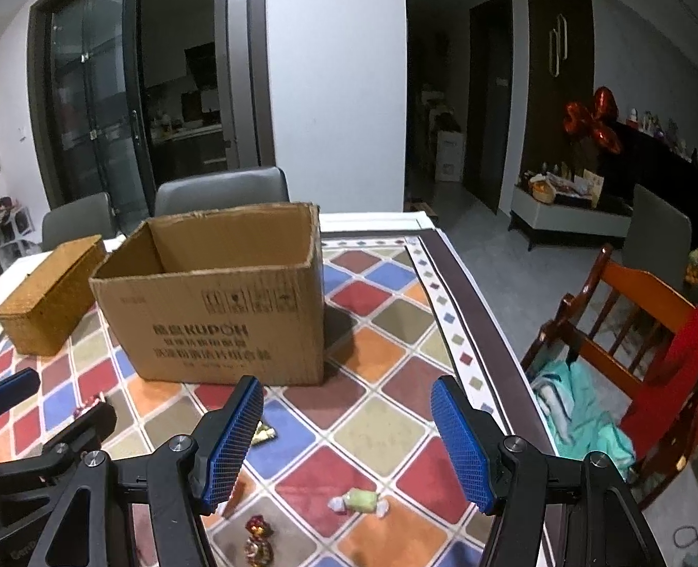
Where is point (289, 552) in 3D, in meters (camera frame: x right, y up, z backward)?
(-0.047, -0.213, -0.183)

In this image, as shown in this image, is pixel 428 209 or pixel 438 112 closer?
pixel 428 209

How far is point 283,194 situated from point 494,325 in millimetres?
565

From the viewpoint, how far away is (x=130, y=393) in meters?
0.308

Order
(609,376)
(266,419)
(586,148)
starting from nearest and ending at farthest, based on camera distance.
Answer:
(266,419) < (609,376) < (586,148)

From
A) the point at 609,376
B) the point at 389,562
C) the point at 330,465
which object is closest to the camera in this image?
the point at 389,562

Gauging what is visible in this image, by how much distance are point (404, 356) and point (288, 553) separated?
24.9 centimetres

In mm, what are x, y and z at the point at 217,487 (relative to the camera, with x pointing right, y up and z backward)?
(-33, -51, -62)

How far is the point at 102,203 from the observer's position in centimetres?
77.5

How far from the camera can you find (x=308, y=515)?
0.212 m

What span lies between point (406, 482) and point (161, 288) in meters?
0.275

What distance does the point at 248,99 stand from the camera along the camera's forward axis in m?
1.280

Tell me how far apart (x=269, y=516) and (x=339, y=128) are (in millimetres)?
1397

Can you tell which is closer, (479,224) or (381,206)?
(381,206)

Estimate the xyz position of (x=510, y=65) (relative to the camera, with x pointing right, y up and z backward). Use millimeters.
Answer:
(1337, 1821, -1930)

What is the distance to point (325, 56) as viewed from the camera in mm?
1101

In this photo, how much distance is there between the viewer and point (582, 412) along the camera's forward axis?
1.342ft

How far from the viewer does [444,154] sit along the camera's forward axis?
10.715 feet

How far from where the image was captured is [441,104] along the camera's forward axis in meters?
3.299

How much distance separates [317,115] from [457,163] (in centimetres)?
255.3

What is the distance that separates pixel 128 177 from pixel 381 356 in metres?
1.833

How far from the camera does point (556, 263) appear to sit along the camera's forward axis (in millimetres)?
1970
